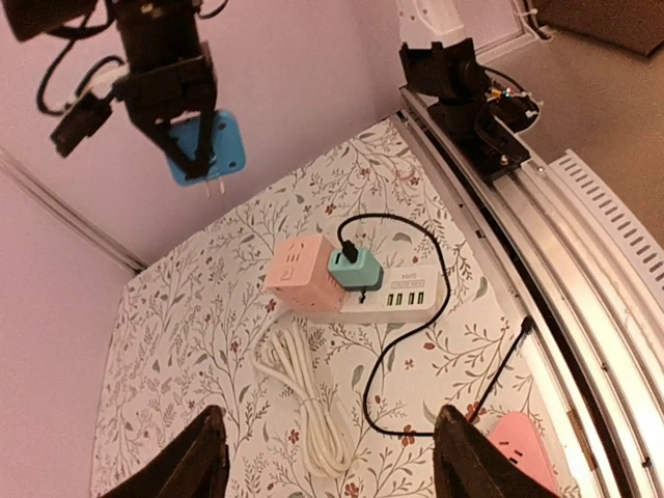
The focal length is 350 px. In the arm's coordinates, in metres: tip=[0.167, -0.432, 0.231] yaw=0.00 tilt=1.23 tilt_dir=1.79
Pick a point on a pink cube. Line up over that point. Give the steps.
Pink cube: at (298, 277)
Going straight down, the gripper lands at: (468, 465)
Offset right in the image ≈ -0.109 m
Offset up in the image ≈ 0.175 m
Image right, in the arm's axes = (cos(yaw), sin(yaw)) = (cos(0.00), sin(0.00)) = (1.000, 0.000)
Image up, in the arm's axes = (-sin(yaw), cos(yaw)) = (0.000, 1.000)
Move = offset right × image right + offset up × image up = -0.109 × (1.000, 0.000) + 0.175 × (0.000, 1.000) = (-0.109, 0.175) m
Target = tip + move = (0.167, -0.432) + (-0.109, 0.175) = (0.058, -0.257) m
Length of the move = √((-0.109)² + 0.175²) = 0.206 m
Lined up before moving (within 0.02 m)? 0.206 ≥ 0.02, so no
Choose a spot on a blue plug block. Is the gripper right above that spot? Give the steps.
Blue plug block: at (360, 275)
Going straight down, the gripper lands at: (468, 465)
Offset right in the image ≈ -0.058 m
Offset up in the image ≈ 0.177 m
Image right, in the arm's axes = (cos(yaw), sin(yaw)) = (cos(0.00), sin(0.00)) = (1.000, 0.000)
Image up, in the arm's axes = (-sin(yaw), cos(yaw)) = (0.000, 1.000)
Move = offset right × image right + offset up × image up = -0.058 × (1.000, 0.000) + 0.177 × (0.000, 1.000) = (-0.058, 0.177) m
Target = tip + move = (0.167, -0.432) + (-0.058, 0.177) = (0.109, -0.255) m
Length of the move = √((-0.058)² + 0.177²) = 0.186 m
Lined up (within 0.02 m)? 0.186 ≥ 0.02, so no
